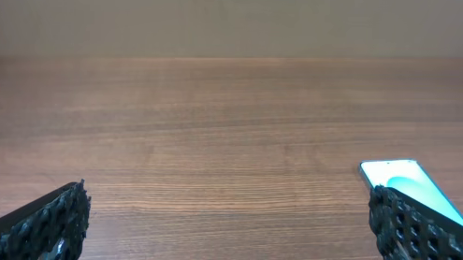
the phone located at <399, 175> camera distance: 13.1 inches.
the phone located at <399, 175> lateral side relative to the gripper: Right.
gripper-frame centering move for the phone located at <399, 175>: Right 7.2 inches, then down 6.2 inches.
